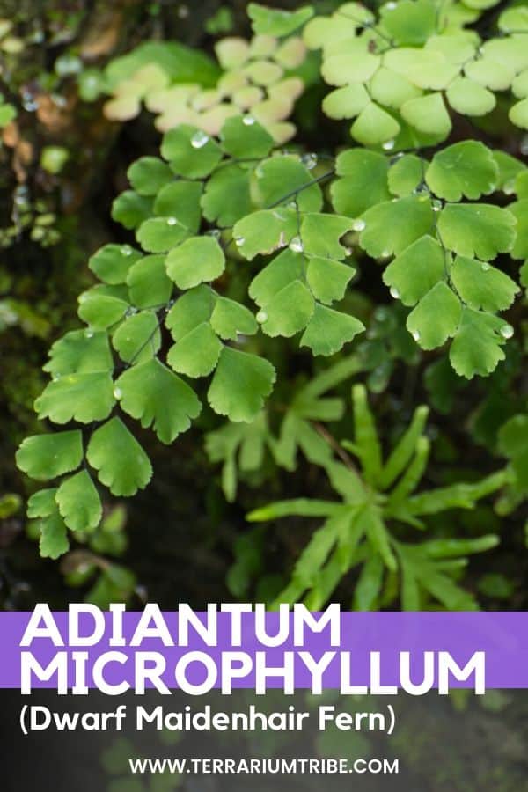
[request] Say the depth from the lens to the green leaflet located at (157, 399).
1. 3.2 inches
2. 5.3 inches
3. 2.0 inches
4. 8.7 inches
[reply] 4
